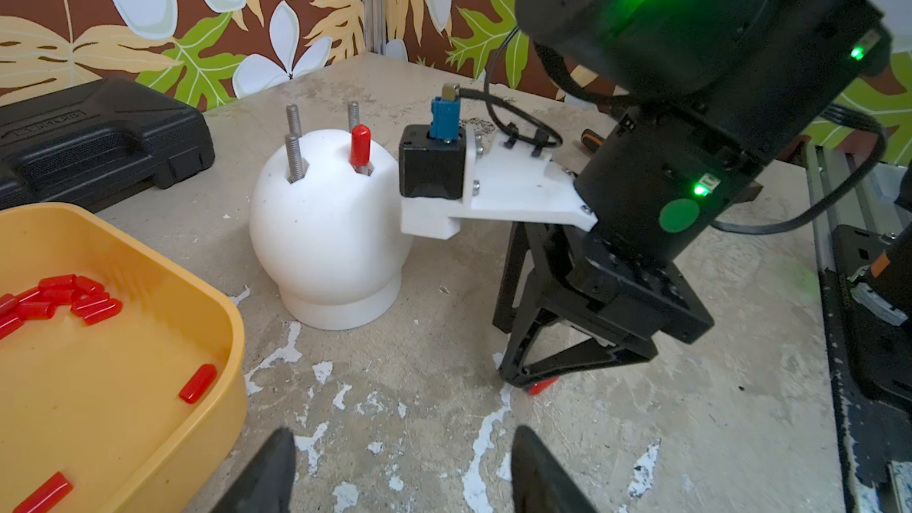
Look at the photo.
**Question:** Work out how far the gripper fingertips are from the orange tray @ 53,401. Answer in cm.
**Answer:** I'd put it at 26.7 cm.

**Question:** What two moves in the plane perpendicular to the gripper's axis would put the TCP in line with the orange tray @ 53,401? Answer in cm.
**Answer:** Move the gripper 21.6 cm to the left and 11.1 cm down.

